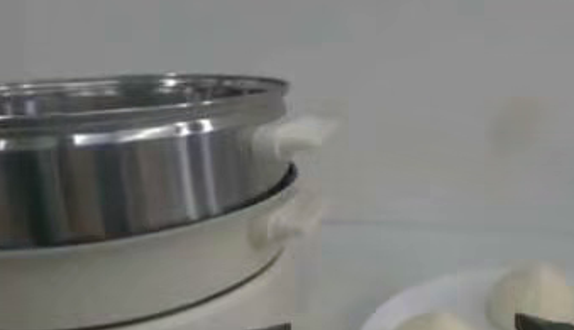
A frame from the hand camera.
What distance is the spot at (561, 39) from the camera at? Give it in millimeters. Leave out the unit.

638

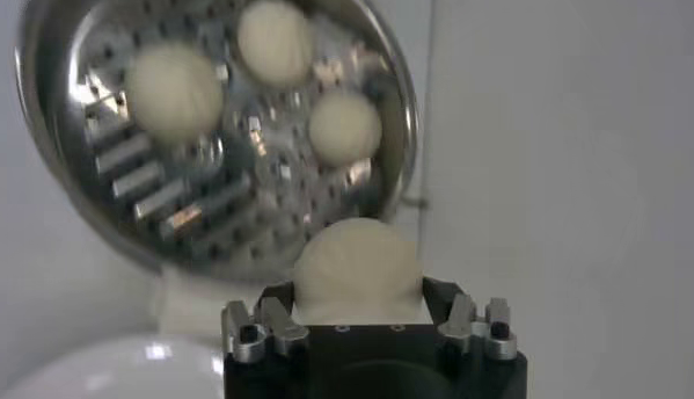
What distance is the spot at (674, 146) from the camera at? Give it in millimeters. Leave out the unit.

339

